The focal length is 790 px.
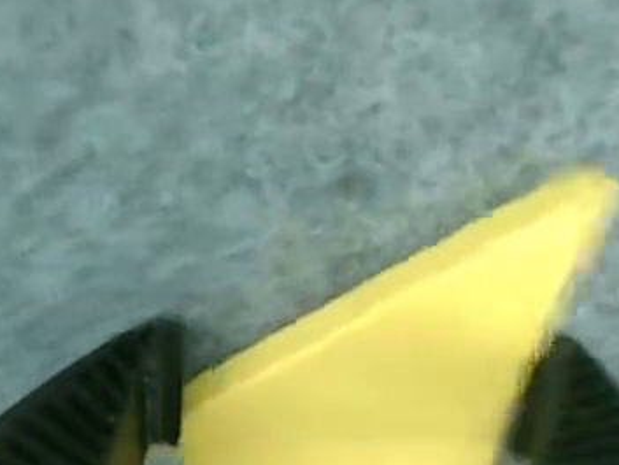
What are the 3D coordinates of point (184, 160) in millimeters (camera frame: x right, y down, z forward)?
(-17, -10, 106)

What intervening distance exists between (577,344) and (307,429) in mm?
40

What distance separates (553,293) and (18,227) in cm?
7.3

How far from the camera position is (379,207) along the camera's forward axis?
0.363ft

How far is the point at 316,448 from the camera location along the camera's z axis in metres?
0.117

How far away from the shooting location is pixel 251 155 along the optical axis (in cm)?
10.6

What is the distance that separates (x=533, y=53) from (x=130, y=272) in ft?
0.204

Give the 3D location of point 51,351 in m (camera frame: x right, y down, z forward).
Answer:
(-0.039, 0.018, 0.118)

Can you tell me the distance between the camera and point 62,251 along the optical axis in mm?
111

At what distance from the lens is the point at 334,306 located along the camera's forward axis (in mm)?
114

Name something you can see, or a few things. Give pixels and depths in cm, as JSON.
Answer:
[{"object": "yellow triangle", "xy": [405, 420], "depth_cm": 11.5}]

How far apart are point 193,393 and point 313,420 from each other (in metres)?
0.017

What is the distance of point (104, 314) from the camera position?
0.116 meters

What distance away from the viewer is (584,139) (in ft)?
0.353

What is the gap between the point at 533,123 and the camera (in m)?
0.106
